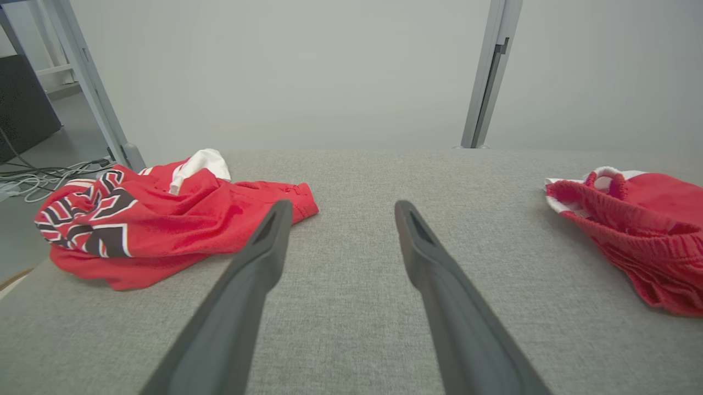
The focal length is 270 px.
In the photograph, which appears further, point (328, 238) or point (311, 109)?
point (311, 109)

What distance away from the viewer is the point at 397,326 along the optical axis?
0.179 metres

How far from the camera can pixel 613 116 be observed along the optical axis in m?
0.647

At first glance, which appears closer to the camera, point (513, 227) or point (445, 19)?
point (513, 227)

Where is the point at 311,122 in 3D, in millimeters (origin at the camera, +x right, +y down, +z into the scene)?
(-104, -184, 708)

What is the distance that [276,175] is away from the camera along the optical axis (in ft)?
1.175

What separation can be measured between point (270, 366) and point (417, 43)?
2.107ft

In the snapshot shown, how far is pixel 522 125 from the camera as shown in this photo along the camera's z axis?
2.232ft

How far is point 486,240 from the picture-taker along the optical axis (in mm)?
238

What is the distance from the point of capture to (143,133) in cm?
76.4

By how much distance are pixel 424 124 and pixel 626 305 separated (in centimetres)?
56.9

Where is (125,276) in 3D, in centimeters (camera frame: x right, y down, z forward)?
(-17.8, 6.7, 20.6)

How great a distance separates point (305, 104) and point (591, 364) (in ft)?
2.211

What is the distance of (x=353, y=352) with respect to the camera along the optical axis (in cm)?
16.8

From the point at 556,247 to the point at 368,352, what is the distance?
7.23 inches

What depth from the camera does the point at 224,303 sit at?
64mm

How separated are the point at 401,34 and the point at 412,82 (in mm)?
105

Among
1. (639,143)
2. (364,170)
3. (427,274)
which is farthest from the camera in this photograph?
(639,143)

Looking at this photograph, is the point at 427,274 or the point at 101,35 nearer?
the point at 427,274

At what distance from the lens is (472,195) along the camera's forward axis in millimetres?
298

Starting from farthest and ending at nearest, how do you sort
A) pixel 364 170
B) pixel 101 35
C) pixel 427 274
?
pixel 101 35
pixel 364 170
pixel 427 274

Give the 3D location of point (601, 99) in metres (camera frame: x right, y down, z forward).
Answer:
(0.611, -0.229, 0.627)

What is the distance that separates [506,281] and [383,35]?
22.26 inches
